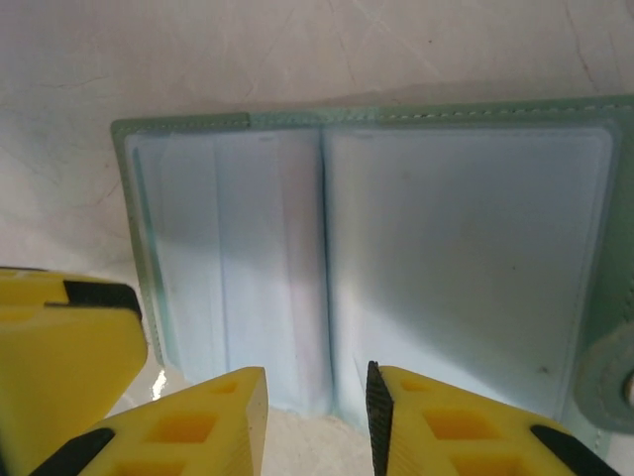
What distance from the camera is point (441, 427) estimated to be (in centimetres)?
7.0

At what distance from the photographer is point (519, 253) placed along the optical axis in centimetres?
8.7

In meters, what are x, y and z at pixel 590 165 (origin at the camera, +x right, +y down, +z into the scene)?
(0.056, -0.015, 0.077)

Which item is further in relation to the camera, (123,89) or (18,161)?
(18,161)

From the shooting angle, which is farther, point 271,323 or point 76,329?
point 271,323

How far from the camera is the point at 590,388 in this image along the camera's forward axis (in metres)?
0.087

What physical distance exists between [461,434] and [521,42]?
0.082 meters

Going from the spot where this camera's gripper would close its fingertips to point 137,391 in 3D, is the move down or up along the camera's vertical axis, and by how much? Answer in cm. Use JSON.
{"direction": "down", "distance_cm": 4.2}

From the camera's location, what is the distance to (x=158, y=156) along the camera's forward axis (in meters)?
0.125

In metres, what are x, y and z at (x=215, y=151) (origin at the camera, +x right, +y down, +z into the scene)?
(-0.028, -0.025, 0.112)

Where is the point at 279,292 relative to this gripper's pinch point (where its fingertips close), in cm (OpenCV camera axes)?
(-1.1, -1.9, 2.5)

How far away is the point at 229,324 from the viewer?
0.133 metres

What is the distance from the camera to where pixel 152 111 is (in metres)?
0.137

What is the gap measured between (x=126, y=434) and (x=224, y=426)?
0.015 m

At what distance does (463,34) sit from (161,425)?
0.102 metres

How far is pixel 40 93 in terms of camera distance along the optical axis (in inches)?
6.33

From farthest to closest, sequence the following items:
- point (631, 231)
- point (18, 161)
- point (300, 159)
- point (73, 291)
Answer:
point (18, 161) → point (73, 291) → point (300, 159) → point (631, 231)

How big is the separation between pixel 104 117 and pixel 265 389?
121 millimetres

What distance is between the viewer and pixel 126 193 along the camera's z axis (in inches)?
6.12

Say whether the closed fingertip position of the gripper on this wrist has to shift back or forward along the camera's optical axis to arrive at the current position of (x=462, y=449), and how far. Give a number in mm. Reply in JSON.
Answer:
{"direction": "back", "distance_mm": 36}

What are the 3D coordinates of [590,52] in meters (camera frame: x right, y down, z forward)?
(0.057, -0.038, 0.079)

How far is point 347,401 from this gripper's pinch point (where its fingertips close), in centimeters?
3.8

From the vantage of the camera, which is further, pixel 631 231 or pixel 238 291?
pixel 238 291

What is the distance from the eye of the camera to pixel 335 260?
0.111 metres

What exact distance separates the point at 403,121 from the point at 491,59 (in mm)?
23

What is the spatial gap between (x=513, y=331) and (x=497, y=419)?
0.112 ft

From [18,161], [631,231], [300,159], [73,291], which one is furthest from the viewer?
[18,161]
